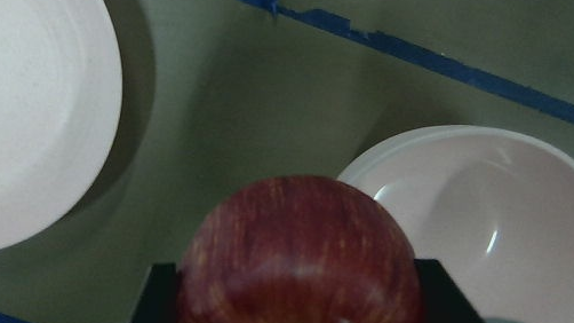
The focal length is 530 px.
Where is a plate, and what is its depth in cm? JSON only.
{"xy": [4, 69], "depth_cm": 29.5}
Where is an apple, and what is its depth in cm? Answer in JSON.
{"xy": [299, 275], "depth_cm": 13.2}
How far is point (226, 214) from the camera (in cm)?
14.9
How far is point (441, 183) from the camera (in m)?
0.309
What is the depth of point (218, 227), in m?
0.147
